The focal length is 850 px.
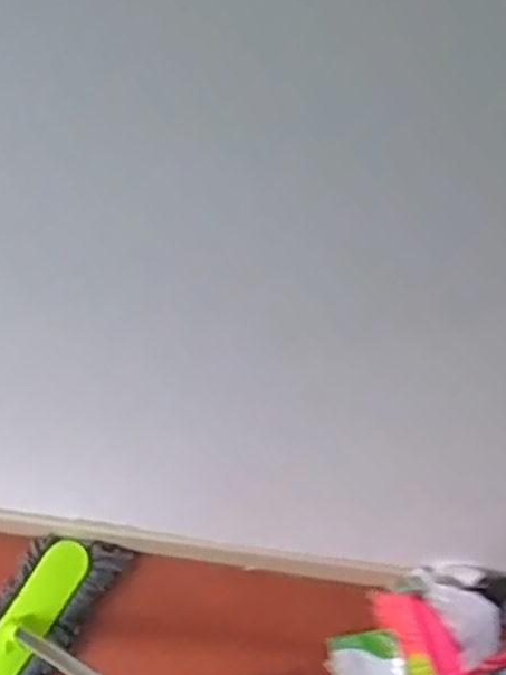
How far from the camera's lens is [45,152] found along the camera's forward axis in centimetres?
113.9

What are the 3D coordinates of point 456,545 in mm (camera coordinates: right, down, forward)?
(333, 342, 1377)

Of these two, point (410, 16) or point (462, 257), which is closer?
point (410, 16)

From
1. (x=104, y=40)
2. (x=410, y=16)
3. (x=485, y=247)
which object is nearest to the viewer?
(x=410, y=16)

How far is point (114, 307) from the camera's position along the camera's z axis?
1277 mm

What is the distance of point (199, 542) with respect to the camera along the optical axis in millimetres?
1509

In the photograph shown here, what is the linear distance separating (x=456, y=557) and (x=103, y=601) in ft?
2.015

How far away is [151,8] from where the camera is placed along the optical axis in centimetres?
99.7

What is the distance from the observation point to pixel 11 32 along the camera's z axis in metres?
1.066

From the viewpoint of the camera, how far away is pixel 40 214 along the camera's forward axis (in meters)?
1.204

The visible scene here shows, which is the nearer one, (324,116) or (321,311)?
(324,116)

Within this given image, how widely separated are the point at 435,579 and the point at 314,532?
218mm

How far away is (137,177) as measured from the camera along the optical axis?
3.671 feet

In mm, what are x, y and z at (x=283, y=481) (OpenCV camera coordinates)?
(50, 237, 1385)

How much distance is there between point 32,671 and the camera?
53.85 inches

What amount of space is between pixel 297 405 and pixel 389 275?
30.4 cm

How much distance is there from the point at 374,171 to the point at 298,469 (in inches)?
22.19

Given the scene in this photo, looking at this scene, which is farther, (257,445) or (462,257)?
(257,445)

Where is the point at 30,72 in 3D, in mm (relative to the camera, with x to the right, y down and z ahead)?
(-275, -323, 1089)

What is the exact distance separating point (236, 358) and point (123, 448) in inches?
13.12

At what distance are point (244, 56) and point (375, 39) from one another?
6.44 inches

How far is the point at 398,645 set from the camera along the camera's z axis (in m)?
1.398

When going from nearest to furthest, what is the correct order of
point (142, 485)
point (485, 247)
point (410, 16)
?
point (410, 16)
point (485, 247)
point (142, 485)
